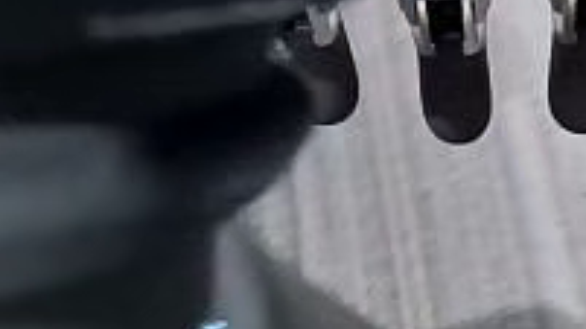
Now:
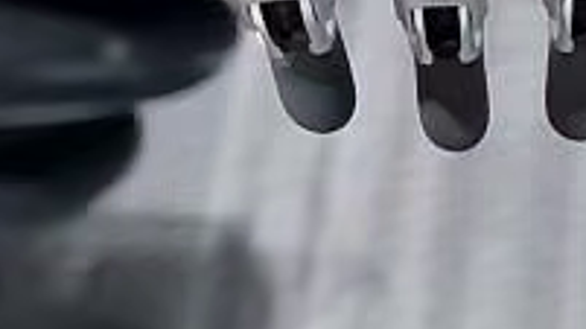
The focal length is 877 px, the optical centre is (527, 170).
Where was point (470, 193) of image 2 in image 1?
out of view
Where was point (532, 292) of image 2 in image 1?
out of view
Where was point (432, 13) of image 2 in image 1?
on the gripper
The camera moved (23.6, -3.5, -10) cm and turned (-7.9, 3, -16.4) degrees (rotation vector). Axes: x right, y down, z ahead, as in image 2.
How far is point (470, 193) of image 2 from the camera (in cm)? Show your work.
Match in image 1: out of view, so can't triangulate
Depth ≈ 63.6 cm
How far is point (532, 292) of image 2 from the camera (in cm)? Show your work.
Match in image 1: out of view, so can't triangulate
Depth ≈ 60.5 cm
